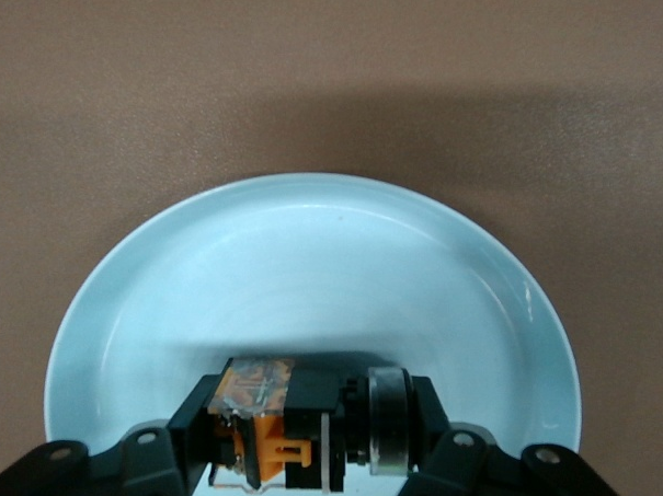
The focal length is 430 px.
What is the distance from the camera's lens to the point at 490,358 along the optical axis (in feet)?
0.50

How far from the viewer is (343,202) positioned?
0.458 feet

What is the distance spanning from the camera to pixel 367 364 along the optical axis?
158 millimetres

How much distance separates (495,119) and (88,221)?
14.8cm

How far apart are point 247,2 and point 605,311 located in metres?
0.17

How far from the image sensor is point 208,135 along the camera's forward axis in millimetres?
146

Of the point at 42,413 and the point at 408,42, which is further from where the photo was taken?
the point at 42,413

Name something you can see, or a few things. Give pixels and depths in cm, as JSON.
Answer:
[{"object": "switch", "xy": [306, 424], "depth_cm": 12.7}]

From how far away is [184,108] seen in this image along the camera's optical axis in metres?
0.14

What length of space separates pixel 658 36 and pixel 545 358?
112 mm

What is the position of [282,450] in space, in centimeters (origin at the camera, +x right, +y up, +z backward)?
(-1.5, -6.2, -13.0)

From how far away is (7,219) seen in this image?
0.508ft

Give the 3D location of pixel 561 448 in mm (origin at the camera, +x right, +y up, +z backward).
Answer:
(58, -51, -105)

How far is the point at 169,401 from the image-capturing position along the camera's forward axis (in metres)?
0.16

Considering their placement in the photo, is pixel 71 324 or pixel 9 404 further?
pixel 9 404

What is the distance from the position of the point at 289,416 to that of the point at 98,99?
122 millimetres

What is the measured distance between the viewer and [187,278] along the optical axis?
152 millimetres

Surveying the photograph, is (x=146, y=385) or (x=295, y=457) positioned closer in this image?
(x=295, y=457)
